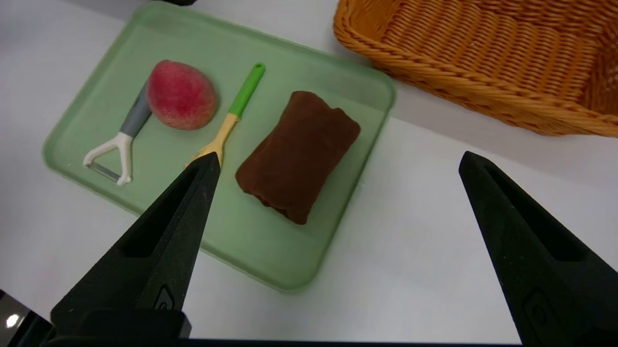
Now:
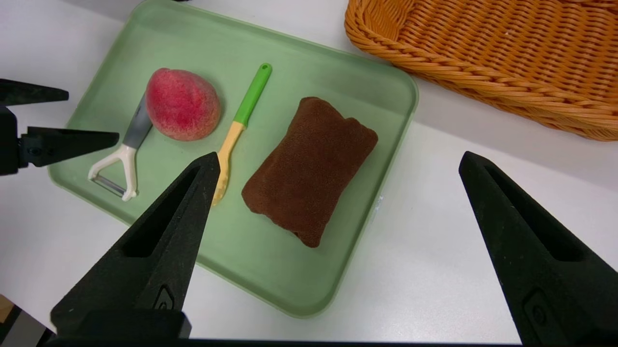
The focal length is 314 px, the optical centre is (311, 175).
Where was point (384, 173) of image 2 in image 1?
[366, 161]
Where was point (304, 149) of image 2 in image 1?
[295, 133]
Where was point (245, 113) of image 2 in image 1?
[239, 106]
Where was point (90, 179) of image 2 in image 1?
[84, 165]
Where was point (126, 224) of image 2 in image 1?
[120, 208]
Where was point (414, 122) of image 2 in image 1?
[393, 118]
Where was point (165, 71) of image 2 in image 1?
[167, 62]
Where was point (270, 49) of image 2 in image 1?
[263, 51]
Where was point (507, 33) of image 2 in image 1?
[472, 43]
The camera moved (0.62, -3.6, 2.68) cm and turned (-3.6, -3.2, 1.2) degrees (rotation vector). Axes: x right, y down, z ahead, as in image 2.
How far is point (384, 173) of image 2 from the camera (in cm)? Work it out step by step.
Match in image 1: (366, 161)
Lens distortion: small
Without the rotation = (366, 161) rotated by (3.6, 3.2, -1.2) degrees = (384, 140)
Disparity in y = 140 - 173 = -33 px
Pixels from centre = 140 - 175 = -35 px
Depth = (focal length * move down - pixels from centre * move ahead) / disparity = (314 * (-3.6) - (-35) * 2.68) / (-33) = (-1130.4 - (-93.8)) / (-33) = -1036.6 / (-33) = 31.4 cm
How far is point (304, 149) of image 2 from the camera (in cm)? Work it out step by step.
Match in image 1: (295, 133)
Lens distortion: small
Without the rotation = (295, 133) rotated by (3.6, 3.2, -1.2) degrees = (311, 113)
Disparity in y = 113 - 149 = -36 px
Pixels from centre = 113 - 175 = -62 px
Depth = (focal length * move down - pixels from centre * move ahead) / disparity = (314 * (-3.6) - (-62) * 2.68) / (-36) = (-1130.4 - (-166.16)) / (-36) = -964.24 / (-36) = 26.8 cm
